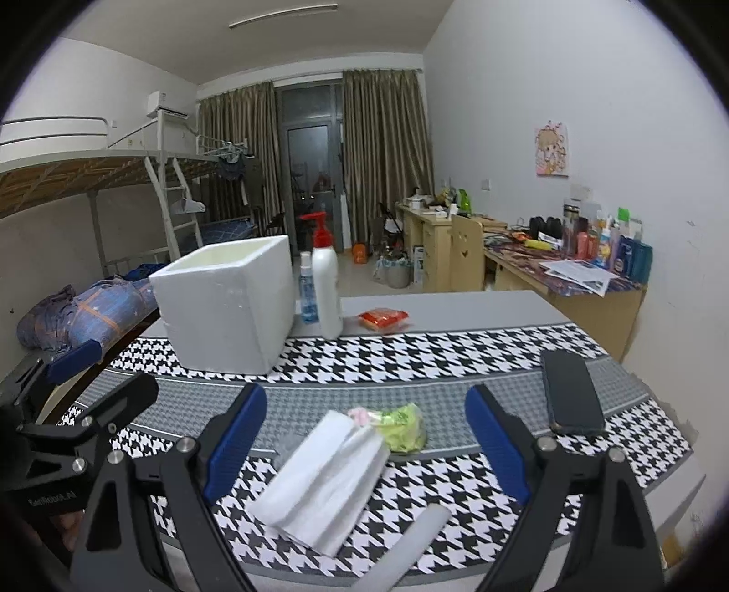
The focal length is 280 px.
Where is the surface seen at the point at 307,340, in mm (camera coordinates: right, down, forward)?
(-95, 49, 451)

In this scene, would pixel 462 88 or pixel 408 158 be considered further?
pixel 408 158

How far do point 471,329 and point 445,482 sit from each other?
29.3cm

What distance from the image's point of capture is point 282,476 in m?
0.176

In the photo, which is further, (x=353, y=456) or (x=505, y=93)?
(x=505, y=93)

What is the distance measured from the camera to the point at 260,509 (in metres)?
0.152

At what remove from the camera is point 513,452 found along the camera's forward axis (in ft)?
0.228

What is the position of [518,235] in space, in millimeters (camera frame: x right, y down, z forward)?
(742, -362, 1175)

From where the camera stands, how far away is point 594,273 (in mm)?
708

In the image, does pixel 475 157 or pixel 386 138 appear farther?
pixel 386 138

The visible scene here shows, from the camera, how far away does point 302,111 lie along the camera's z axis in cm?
318.5

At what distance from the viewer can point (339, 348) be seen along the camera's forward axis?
427mm

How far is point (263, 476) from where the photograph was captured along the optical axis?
0.220 m

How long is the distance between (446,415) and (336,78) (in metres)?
4.269

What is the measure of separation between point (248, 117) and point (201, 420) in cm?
415.5

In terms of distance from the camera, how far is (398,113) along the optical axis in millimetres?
3095

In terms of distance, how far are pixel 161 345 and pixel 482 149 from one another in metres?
2.471
